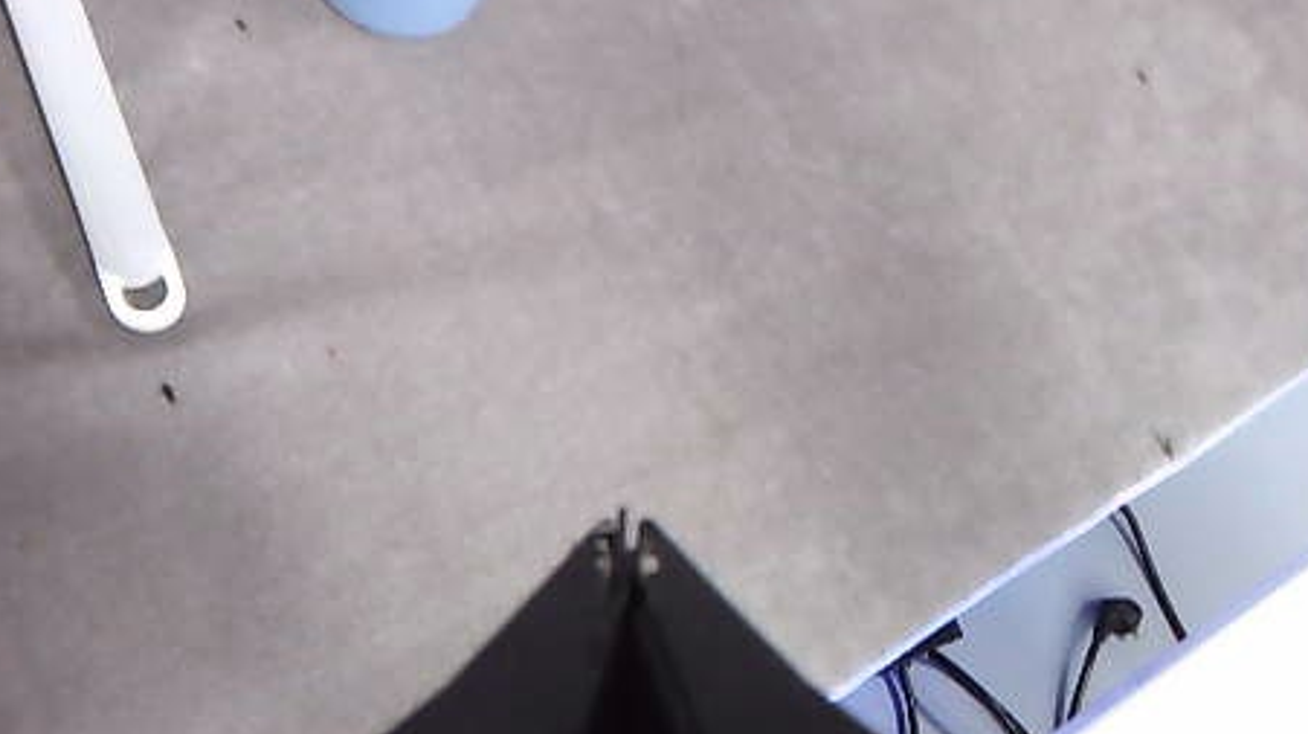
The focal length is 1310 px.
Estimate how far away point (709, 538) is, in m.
0.372
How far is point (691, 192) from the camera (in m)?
0.423
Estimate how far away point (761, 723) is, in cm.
9.0
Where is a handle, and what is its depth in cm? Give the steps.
Position in the image: (117, 210)
Edges: (30, 71), (96, 49)
Size in the image = √((96 − 30)² + (71 − 49)²) = 70 px
Real size ≈ 1.9 cm
Distance = focal length × real size / size in the image = 1310 × 1.9 / 70 = 35.6 cm
